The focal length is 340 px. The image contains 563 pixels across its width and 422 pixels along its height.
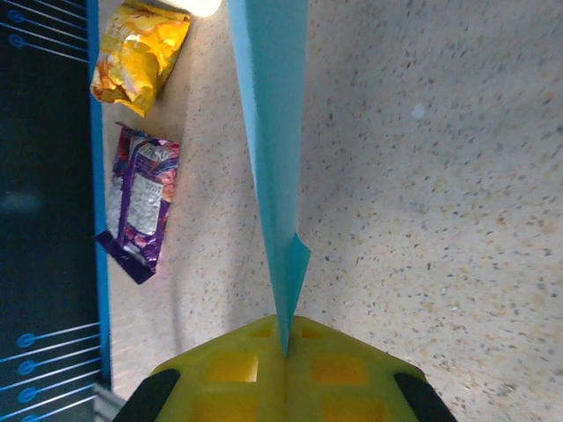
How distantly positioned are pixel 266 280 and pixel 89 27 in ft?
1.823

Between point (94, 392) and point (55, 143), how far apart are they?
1.282 feet

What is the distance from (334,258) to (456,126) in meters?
0.118

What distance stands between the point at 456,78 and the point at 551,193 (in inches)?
3.18

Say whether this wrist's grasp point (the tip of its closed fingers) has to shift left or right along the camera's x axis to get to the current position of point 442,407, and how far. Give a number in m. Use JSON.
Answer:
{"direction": "right", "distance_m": 0.025}

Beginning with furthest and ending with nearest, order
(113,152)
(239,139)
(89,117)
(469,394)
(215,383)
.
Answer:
(89,117) → (113,152) → (239,139) → (469,394) → (215,383)

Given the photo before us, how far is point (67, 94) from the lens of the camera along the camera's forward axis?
1.773ft

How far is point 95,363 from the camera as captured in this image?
0.532 meters

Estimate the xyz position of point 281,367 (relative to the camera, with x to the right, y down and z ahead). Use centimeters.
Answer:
(0.0, 3.0, 6.6)

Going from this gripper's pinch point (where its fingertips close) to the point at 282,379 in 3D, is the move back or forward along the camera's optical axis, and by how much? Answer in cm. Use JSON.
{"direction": "back", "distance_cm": 3.1}

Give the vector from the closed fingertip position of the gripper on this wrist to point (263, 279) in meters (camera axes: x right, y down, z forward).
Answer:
(-0.017, 0.025, 0.205)

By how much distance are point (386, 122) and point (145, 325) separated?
14.72 inches

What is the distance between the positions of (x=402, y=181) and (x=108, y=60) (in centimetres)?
34.0

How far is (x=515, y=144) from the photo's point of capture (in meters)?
0.179

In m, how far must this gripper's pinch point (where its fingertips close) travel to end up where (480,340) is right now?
0.151

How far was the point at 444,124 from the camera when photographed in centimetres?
20.2

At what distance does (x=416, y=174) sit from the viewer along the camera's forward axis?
21.3cm

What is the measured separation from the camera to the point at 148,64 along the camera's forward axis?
35.9 centimetres

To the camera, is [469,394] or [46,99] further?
[46,99]

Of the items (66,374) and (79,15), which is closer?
(66,374)

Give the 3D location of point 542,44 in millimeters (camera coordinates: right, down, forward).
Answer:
(132, -84, 172)

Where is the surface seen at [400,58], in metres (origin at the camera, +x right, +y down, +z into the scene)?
(0.077, -0.098, 0.219)

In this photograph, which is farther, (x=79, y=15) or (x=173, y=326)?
(x=79, y=15)

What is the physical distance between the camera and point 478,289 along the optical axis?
19.0cm

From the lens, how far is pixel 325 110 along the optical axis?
0.256 meters

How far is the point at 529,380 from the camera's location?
0.575 ft

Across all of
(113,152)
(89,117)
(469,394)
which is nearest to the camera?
(469,394)
